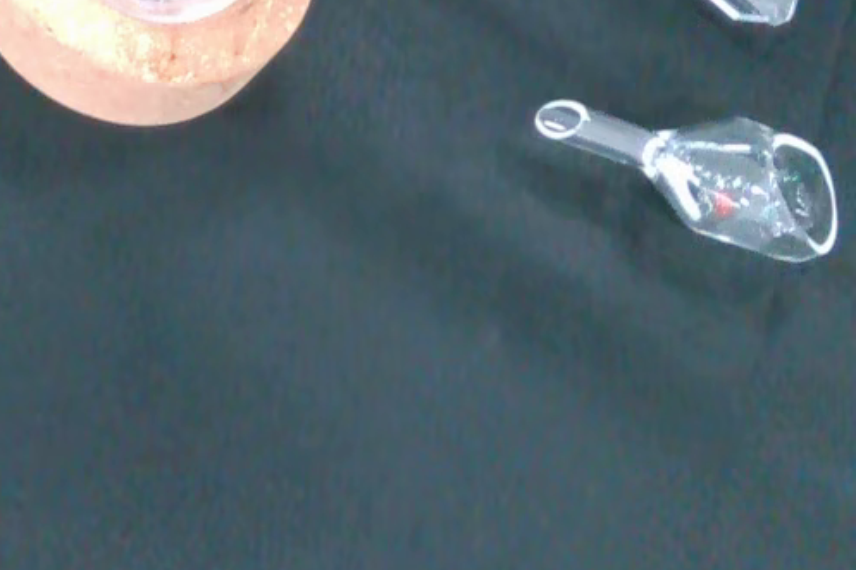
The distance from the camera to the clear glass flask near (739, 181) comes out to 31 centimetres.
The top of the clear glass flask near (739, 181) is 3 centimetres above the table.
